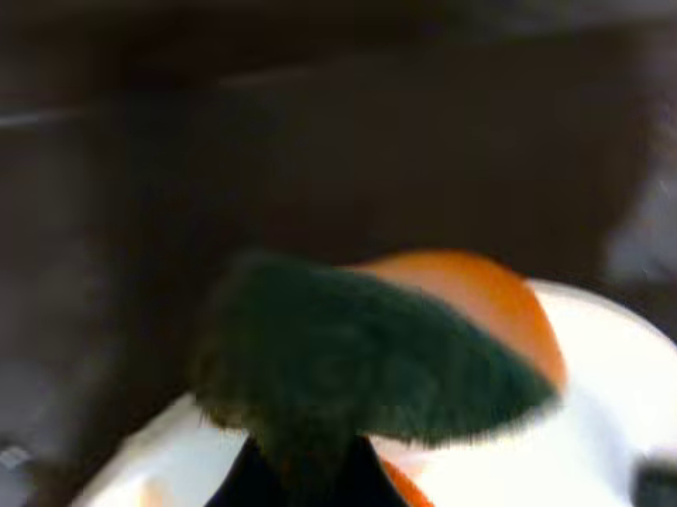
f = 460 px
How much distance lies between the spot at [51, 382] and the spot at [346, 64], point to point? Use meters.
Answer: 0.087 m
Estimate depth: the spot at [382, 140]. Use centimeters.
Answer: 10.0 cm
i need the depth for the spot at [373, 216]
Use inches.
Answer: 4.1 in
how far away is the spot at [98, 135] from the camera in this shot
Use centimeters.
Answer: 8.1 cm
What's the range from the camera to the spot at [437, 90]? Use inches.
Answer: 4.1 in
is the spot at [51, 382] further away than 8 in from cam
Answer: no
